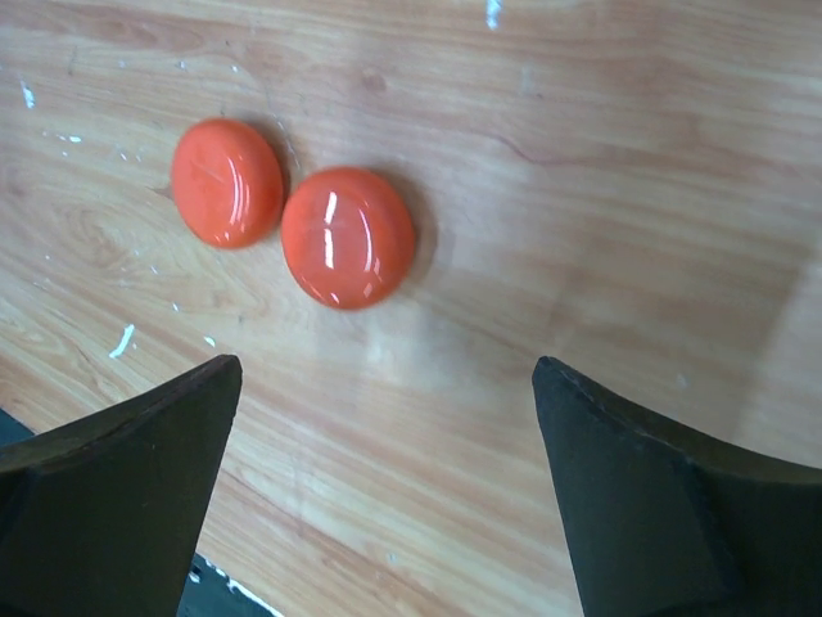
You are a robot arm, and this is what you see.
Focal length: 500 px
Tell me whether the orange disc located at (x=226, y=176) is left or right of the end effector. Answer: Left.
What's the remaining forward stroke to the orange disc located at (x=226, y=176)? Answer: 6.8 centimetres.
